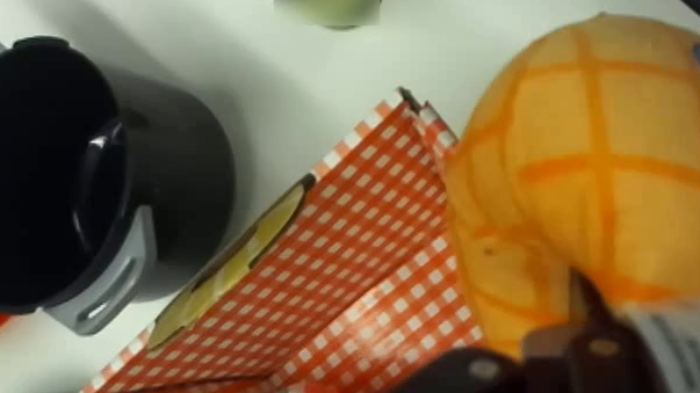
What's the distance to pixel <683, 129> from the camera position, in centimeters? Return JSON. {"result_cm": 13.3}
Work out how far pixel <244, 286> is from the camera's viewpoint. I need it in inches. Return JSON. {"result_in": 13.5}
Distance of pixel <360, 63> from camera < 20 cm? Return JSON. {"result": false}
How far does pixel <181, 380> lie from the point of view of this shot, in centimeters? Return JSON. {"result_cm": 37.7}
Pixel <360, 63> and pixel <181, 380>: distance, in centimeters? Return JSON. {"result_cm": 16.7}
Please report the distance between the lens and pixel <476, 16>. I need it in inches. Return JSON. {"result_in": 15.5}
